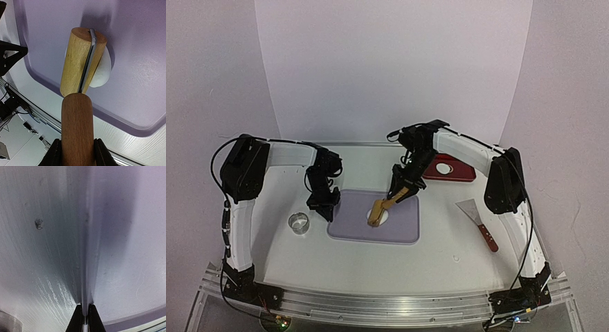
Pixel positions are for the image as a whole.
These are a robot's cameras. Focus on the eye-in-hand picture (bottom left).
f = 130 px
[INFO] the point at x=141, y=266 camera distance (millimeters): 76
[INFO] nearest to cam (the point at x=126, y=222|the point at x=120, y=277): point at x=126, y=222
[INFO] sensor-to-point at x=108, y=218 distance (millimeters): 51
